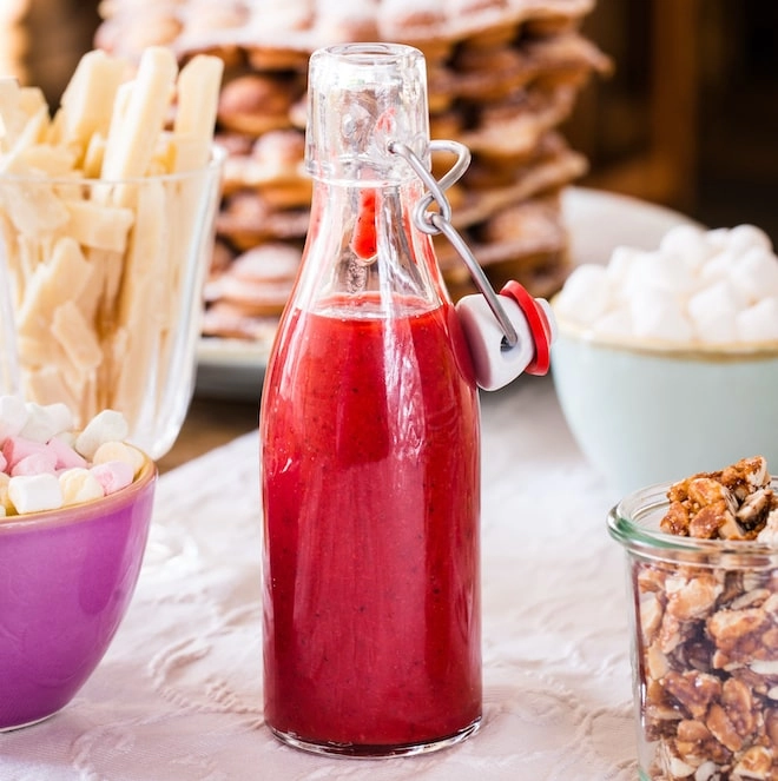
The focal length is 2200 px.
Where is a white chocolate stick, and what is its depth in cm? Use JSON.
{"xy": [140, 117], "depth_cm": 73.0}
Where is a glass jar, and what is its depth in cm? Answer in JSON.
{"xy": [373, 444], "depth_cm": 58.3}
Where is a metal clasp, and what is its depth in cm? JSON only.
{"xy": [446, 225], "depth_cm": 58.6}
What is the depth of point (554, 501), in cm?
81.3
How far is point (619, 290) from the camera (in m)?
0.793
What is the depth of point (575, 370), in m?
0.792
